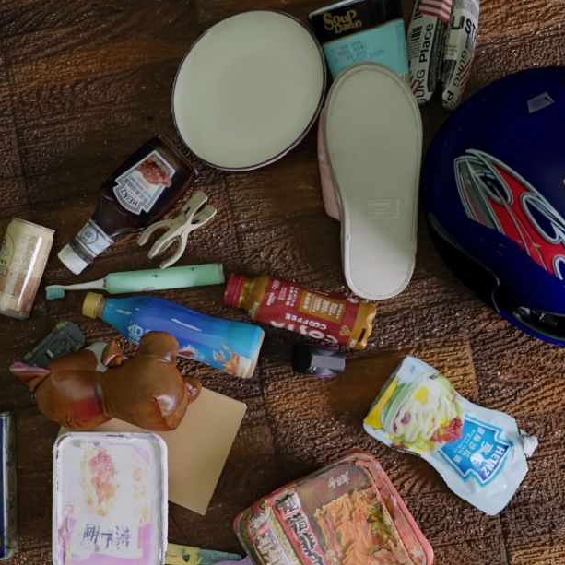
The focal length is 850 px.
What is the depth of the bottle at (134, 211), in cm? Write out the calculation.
Opposite edges: (65, 266), (180, 152)
Actual size ≈ 19.7 cm
Apparent size = sqrt((180 - 65)^2 + (266 - 152)^2) = 162 px
Depth = focal length * actual size / apparent size = 850 * 19.7 / 162 = 103.4 cm
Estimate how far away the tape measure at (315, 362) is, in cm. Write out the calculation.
Opposite edges: (291, 356), (344, 365)
Actual size ≈ 6.4 cm
Apparent size = sqrt((344 - 291)^2 + (365 - 356)^2) = 54 px
Depth = focal length * actual size / apparent size = 850 * 6.4 / 54 = 100.7 cm
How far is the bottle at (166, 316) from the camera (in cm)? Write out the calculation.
Opposite edges: (85, 298), (259, 354)
Actual size ≈ 22.0 cm
Apparent size = sqrt((259 - 85)^2 + (354 - 298)^2) = 183 px
Depth = focal length * actual size / apparent size = 850 * 22.0 / 183 = 102.2 cm
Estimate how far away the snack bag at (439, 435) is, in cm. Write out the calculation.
Opposite edges: (383, 386), (522, 479)
Actual size ≈ 19.6 cm
Apparent size = sqrt((522 - 383)^2 + (479 - 386)^2) = 167 px
Depth = focal length * actual size / apparent size = 850 * 19.6 / 167 = 99.8 cm
